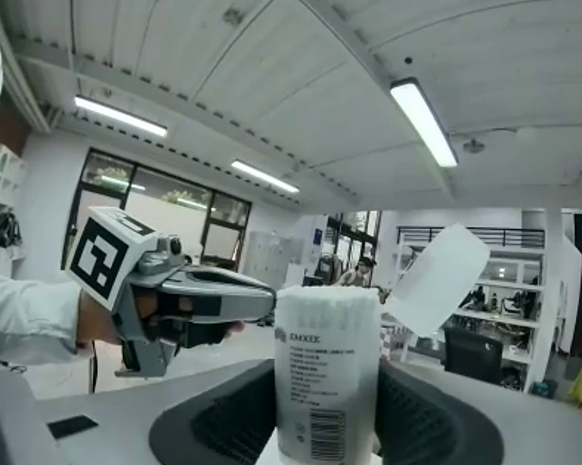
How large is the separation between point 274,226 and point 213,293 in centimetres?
554.6

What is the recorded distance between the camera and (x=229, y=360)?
8.591ft

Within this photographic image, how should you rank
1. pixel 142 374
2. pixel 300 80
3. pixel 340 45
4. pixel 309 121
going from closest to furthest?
pixel 142 374
pixel 340 45
pixel 300 80
pixel 309 121

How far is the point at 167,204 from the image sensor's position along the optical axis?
4.536 m

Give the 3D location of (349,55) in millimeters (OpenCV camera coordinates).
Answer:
(354, -1224, 1294)

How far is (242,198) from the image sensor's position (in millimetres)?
5426

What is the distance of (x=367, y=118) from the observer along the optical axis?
2.229 metres

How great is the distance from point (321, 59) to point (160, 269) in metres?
2.125

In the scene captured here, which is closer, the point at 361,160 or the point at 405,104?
the point at 405,104

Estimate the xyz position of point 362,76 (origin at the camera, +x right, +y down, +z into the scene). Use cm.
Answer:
(49.2, -118.0, 144.2)

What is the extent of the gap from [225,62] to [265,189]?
3.695 m

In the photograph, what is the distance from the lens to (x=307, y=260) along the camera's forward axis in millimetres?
6090

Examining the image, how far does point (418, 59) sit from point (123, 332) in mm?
2180

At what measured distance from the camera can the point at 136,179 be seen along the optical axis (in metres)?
4.162

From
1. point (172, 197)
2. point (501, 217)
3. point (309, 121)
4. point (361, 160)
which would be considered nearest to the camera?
point (309, 121)

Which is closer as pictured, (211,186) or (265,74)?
(265,74)

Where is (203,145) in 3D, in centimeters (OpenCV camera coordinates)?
(-154.3, -151.2, 376.1)

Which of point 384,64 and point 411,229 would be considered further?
point 411,229

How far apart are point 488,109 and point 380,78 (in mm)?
1116

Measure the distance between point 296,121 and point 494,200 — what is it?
3.171m

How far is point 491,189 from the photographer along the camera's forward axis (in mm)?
2677

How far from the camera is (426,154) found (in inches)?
87.49

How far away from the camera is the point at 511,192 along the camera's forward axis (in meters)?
2.390
